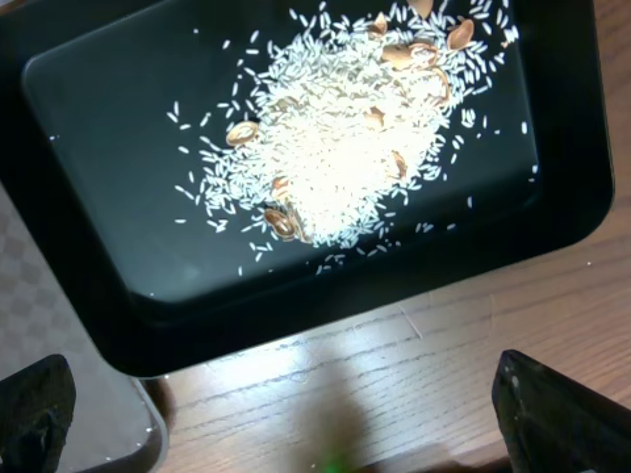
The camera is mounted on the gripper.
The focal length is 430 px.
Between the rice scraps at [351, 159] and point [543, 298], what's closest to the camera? the rice scraps at [351, 159]
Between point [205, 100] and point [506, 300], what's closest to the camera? point [205, 100]
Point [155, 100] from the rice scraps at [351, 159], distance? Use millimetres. 109 millimetres
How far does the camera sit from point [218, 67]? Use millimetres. 215 millimetres
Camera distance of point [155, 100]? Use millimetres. 217 millimetres
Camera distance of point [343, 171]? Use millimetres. 237 millimetres
